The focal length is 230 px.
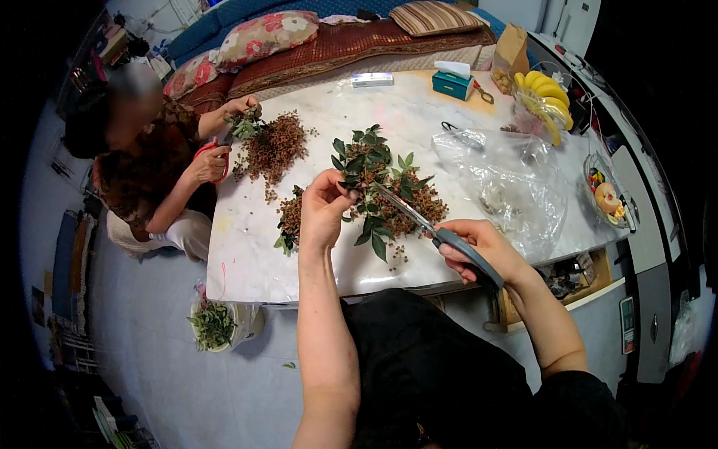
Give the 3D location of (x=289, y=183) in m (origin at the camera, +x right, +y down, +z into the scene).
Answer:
(-0.213, -0.133, 0.556)

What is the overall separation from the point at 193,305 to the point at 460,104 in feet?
3.907

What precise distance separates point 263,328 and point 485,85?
130.4cm

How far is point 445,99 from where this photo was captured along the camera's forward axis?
2.033 ft

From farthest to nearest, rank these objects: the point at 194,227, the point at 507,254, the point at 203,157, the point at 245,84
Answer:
the point at 245,84
the point at 194,227
the point at 203,157
the point at 507,254

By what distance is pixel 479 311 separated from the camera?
0.781m

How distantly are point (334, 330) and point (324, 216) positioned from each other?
6.38 inches

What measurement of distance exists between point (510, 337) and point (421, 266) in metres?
0.570

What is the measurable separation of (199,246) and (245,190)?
0.801 ft

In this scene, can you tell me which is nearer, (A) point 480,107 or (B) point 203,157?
(B) point 203,157

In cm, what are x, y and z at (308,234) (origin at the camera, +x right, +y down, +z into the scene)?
(-8.9, 0.0, 31.4)

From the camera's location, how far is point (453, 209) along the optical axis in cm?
48.1

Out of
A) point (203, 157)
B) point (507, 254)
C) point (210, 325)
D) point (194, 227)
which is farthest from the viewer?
point (210, 325)

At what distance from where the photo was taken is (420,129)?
1.885 ft

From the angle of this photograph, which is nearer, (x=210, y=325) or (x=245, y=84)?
(x=210, y=325)

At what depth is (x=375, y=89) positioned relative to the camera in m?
0.664

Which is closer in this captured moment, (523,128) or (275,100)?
(523,128)

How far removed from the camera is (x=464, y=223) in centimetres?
28.1

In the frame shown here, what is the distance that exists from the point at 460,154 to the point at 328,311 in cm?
45.2

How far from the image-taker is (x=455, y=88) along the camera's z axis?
57.3 centimetres

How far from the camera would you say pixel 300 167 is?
56.9cm

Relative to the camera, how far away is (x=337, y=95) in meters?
0.664

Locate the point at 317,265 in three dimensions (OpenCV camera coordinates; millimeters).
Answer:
(-78, 43, 320)
